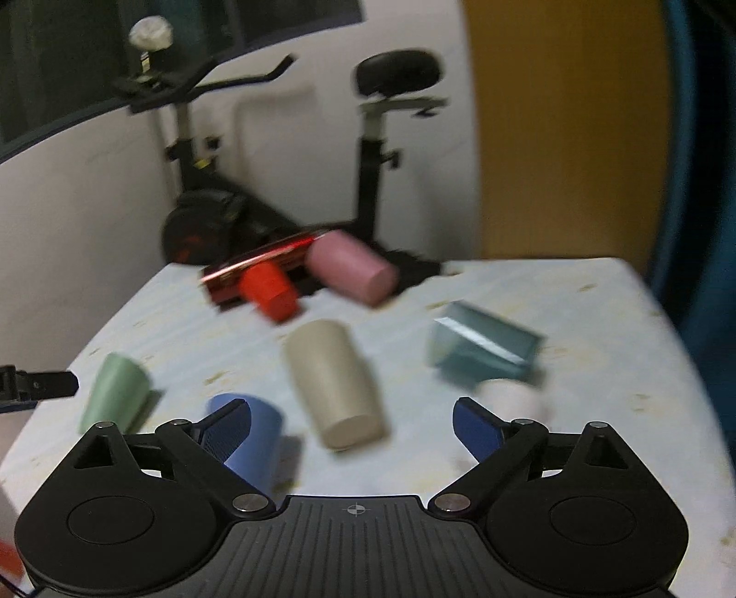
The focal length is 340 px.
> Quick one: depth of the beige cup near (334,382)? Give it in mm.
273 millimeters
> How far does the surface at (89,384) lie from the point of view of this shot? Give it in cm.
40.7 centimeters
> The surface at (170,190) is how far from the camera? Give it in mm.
1213 millimeters
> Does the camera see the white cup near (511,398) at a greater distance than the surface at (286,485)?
nope
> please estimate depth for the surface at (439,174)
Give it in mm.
1007 millimeters
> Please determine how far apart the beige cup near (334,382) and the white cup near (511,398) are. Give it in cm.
13.7 centimeters
